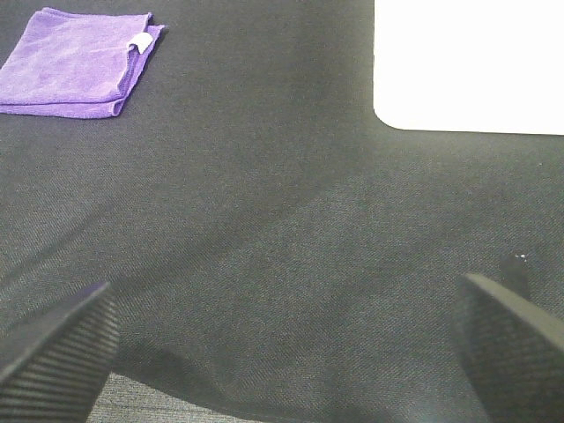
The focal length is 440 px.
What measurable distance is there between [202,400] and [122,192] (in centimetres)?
19.6

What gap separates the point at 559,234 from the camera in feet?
1.148

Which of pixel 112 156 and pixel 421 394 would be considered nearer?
pixel 421 394

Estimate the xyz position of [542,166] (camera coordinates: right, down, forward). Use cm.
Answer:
(22.5, -2.5, 38.6)

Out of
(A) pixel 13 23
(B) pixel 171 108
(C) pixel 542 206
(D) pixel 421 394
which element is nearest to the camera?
(D) pixel 421 394

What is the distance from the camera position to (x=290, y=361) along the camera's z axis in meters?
0.310

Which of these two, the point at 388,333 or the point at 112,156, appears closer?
the point at 388,333

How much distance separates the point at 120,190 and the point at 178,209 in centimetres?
6.0

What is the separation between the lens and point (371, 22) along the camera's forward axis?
1.669ft

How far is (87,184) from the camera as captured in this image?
16.05 inches

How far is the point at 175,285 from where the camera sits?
0.347 meters

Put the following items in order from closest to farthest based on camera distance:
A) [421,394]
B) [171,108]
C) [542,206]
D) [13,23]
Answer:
[421,394]
[542,206]
[171,108]
[13,23]

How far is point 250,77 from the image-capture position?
18.64 inches

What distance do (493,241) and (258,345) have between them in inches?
7.86

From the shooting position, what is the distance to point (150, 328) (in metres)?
0.329

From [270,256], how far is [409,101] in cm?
20.6

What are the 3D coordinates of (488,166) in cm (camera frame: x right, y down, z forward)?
(18.1, -2.6, 38.9)

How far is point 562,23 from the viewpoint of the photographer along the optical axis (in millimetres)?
481

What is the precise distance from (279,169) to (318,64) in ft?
0.476

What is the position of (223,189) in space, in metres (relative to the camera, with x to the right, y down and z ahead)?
(-0.053, -0.006, 0.395)

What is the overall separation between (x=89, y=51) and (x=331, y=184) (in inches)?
12.93

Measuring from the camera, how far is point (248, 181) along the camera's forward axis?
39.8 cm
